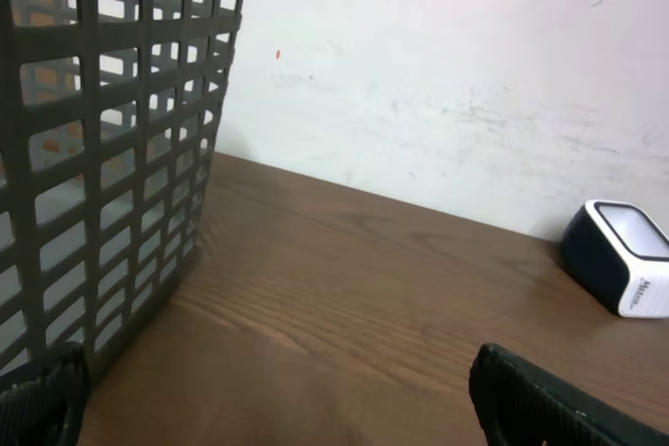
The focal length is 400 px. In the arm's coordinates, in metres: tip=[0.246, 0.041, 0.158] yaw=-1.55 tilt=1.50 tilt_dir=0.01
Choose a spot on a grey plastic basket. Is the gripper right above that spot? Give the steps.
Grey plastic basket: at (48, 110)
Spot straight below the gripper: below the image
Offset right in the image ≈ -0.082 m
Offset up in the image ≈ 0.069 m
Image right, in the arm's axes = (cos(yaw), sin(yaw)) = (cos(-1.55), sin(-1.55)) = (0.021, -1.000)
Image up, in the arm's axes = (-sin(yaw), cos(yaw)) = (1.000, 0.021)
Move = offset right × image right + offset up × image up = -0.082 × (0.021, -1.000) + 0.069 × (1.000, 0.021) = (0.067, 0.083) m
Target = tip + move = (0.246, 0.041) + (0.067, 0.083) = (0.313, 0.124) m
Length of the move = √(0.067² + 0.083²) = 0.107 m
Lined up (within 0.02 m)? 0.107 ≥ 0.02, so no
